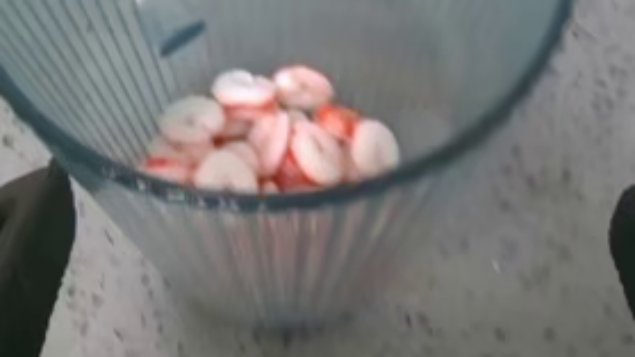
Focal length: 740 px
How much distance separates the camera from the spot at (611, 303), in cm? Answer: approx. 19.1cm
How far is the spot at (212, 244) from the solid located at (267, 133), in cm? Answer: approx. 8.2cm
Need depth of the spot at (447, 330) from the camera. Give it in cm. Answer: approx. 18.6cm
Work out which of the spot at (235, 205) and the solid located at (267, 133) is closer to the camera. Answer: the spot at (235, 205)
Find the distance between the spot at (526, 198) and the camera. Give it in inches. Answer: approx. 8.0in
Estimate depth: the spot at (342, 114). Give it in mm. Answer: approx. 193mm
